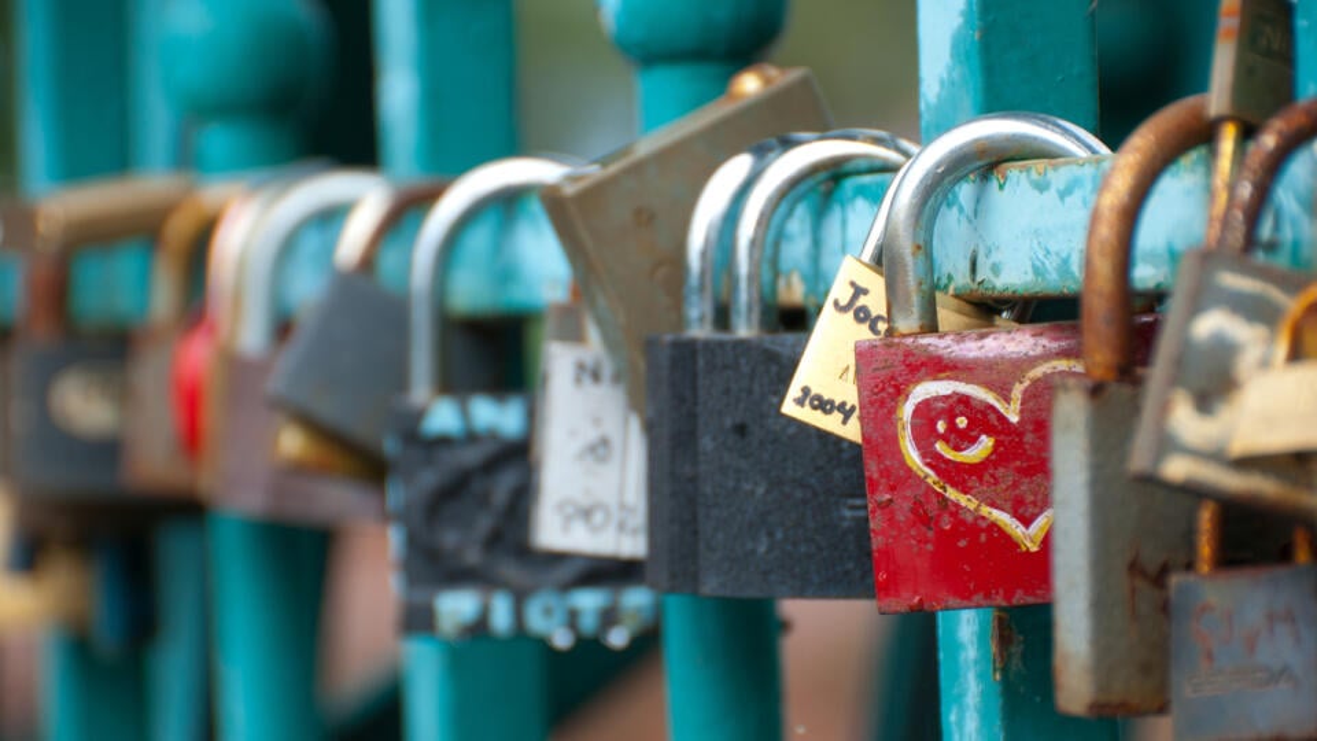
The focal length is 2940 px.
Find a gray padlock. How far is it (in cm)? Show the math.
Location: (741, 424)
Edge pixels: (741, 593), (782, 153)
Span in the image = √((782 − 741)² + (593 − 153)²) = 442 px
Real span ≈ 7.4 cm
Distance from the camera = focal length × real span ÷ span in the image = 2940 × 7.4 ÷ 442 = 49.2 cm
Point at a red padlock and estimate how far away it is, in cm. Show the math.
Location: (959, 402)
Edge pixels: (955, 608), (971, 122)
Span in the image = √((971 − 955)² + (608 − 122)²) = 486 px
Real span ≈ 7.3 cm
Distance from the camera = focal length × real span ÷ span in the image = 2940 × 7.3 ÷ 486 = 44.2 cm
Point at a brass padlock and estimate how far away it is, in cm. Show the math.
Location: (659, 207)
Edge pixels: (587, 306), (768, 67)
Span in the image = √((768 − 587)² + (306 − 67)²) = 300 px
Real span ≈ 5.3 cm
Distance from the camera = focal length × real span ÷ span in the image = 2940 × 5.3 ÷ 300 = 51.9 cm
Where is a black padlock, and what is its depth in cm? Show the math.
Location: (486, 475)
Edge pixels: (436, 203), (515, 631)
Span in the image = √((515 − 436)² + (631 − 203)²) = 435 px
Real span ≈ 8.8 cm
Distance from the camera = focal length × real span ÷ span in the image = 2940 × 8.8 ÷ 435 = 59.5 cm
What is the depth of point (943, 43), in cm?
48.4
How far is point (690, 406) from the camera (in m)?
0.497
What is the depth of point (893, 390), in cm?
44.3
